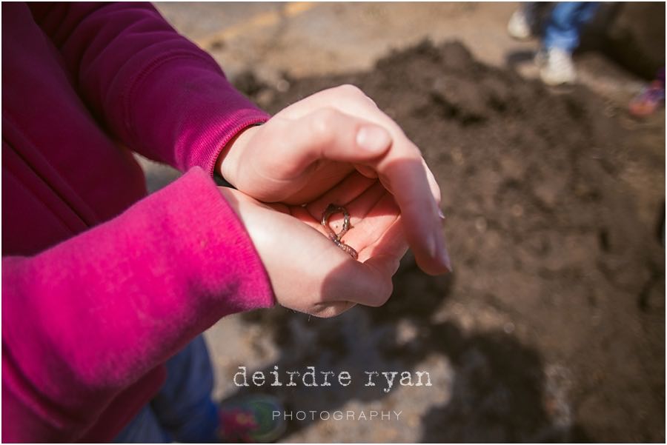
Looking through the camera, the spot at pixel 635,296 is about 4.4 ft away.
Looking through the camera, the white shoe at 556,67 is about 6.2 ft away.
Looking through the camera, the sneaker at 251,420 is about 4.0 ft away.
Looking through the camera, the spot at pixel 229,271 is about 2.0 ft away.
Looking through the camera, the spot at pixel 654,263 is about 4.5 ft away.
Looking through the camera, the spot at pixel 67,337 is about 1.9 ft away.
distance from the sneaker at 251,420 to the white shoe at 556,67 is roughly 4.6 ft
